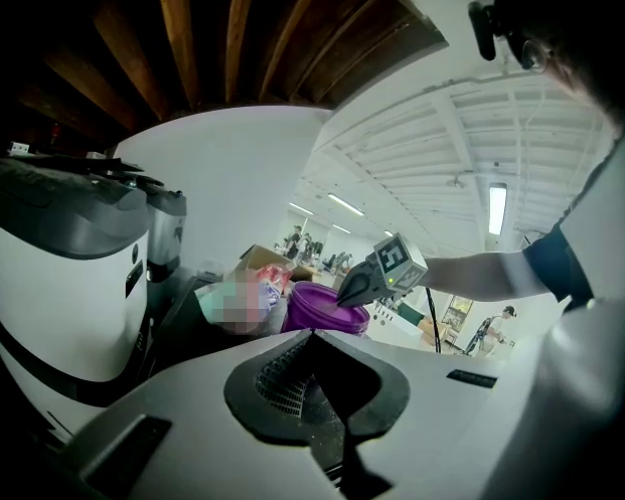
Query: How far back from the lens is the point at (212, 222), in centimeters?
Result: Depth: 111.7cm.
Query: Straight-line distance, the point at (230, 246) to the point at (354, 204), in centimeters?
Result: approx 350.2cm
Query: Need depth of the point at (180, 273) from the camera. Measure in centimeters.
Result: I'd estimate 108.9cm.
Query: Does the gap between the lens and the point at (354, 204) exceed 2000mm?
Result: Yes.
